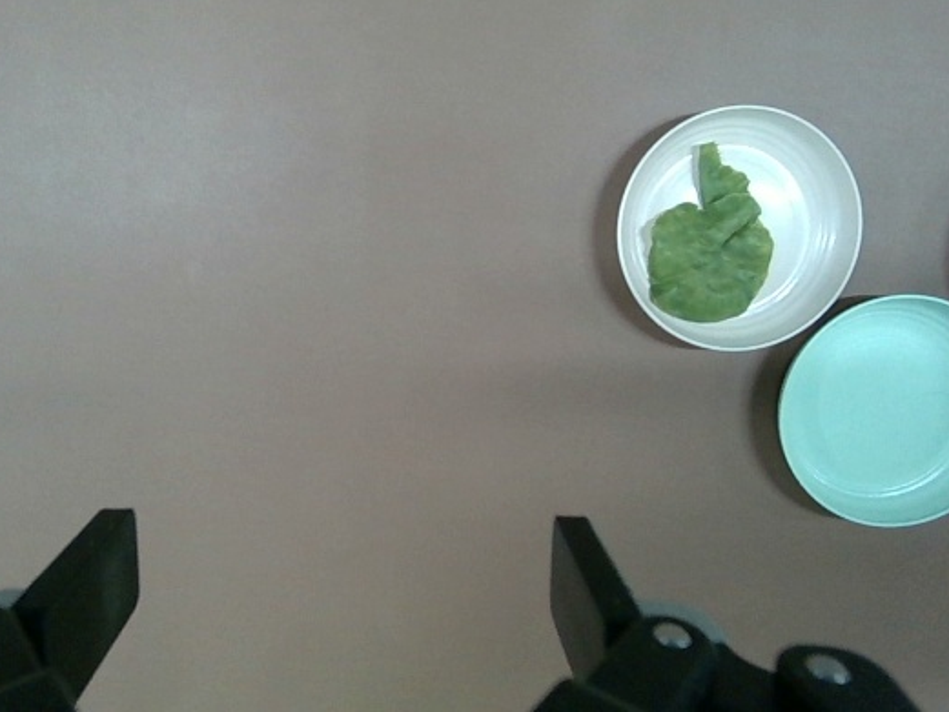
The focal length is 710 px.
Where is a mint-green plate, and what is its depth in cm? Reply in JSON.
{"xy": [877, 388], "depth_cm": 59.6}
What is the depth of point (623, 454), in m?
0.609
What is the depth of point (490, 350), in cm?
59.9
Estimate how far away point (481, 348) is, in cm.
59.9
